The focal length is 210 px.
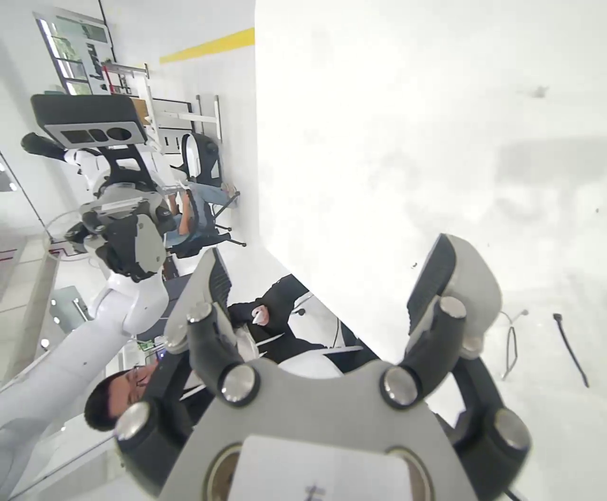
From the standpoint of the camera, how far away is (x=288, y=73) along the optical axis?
0.41 meters

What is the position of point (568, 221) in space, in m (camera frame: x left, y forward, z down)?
(-0.212, 0.182, -0.011)

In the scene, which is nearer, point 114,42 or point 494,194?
point 494,194

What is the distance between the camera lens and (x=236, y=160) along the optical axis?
92.16 inches

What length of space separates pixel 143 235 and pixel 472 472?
27.5 centimetres

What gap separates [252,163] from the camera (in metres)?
2.09

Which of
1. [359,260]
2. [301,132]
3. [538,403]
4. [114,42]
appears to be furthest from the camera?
[114,42]

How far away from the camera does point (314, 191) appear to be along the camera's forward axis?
427 millimetres

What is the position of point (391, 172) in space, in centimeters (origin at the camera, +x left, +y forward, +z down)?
(-9.7, 29.2, -8.6)

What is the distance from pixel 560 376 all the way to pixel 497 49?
31.6cm

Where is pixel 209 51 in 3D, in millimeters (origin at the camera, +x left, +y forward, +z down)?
(1153, 2187, -1889)

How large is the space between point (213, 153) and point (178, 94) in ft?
5.29

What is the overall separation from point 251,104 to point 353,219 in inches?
76.85

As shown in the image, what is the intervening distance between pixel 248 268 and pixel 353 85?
2872 millimetres

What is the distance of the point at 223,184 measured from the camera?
2.79 metres

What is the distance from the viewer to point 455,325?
0.213 ft

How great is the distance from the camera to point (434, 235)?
0.881 ft

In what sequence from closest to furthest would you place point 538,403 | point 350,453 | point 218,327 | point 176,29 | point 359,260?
point 350,453 < point 218,327 < point 538,403 < point 359,260 < point 176,29

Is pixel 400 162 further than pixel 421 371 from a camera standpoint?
Yes

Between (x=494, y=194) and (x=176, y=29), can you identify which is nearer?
(x=494, y=194)

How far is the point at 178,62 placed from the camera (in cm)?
298.5

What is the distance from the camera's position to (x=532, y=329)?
0.708 feet

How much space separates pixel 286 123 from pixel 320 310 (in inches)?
62.73
